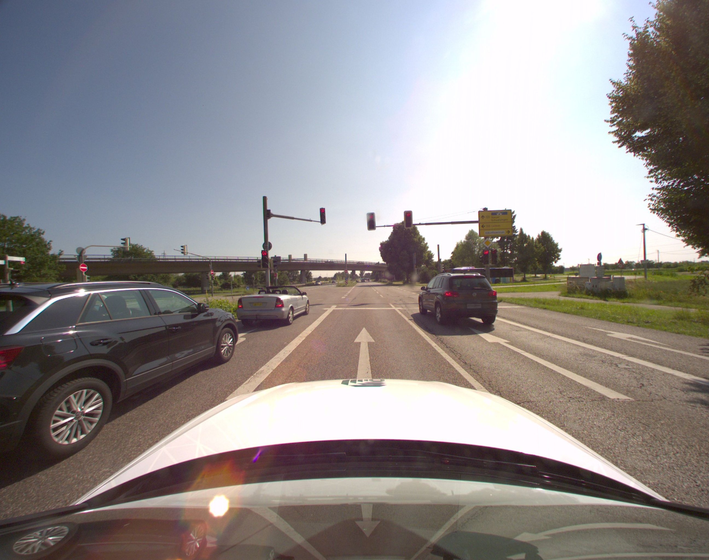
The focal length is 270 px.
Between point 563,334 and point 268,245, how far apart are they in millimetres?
15173

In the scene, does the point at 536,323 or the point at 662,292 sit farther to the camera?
the point at 662,292

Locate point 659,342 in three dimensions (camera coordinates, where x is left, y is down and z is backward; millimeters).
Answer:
(-6644, 1411, -5885)

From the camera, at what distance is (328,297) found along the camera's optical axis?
871 inches

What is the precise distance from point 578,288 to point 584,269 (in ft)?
7.03

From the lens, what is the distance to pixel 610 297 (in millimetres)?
16427

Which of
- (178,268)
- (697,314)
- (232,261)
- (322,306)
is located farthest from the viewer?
(232,261)

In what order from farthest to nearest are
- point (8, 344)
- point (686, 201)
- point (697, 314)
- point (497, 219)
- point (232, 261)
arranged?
1. point (232, 261)
2. point (497, 219)
3. point (697, 314)
4. point (686, 201)
5. point (8, 344)

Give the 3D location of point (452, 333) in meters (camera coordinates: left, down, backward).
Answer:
(-2.55, 1.49, -7.30)

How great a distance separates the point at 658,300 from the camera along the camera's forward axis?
45.0ft

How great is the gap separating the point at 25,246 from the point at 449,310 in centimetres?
5195

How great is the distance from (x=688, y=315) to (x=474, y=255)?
4852 centimetres

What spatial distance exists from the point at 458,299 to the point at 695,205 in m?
7.17

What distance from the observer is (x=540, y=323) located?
8.60 m

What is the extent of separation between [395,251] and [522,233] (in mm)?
29859

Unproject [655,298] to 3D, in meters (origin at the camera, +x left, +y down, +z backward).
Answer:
(-16.74, 1.10, -15.00)

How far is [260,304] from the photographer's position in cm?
847

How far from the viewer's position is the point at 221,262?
2278 inches

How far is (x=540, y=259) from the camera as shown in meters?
72.8

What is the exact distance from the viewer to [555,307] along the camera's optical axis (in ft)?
39.4

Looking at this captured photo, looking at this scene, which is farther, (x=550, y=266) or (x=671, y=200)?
(x=550, y=266)

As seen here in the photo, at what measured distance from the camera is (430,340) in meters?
6.44

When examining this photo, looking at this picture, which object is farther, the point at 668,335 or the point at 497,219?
the point at 497,219
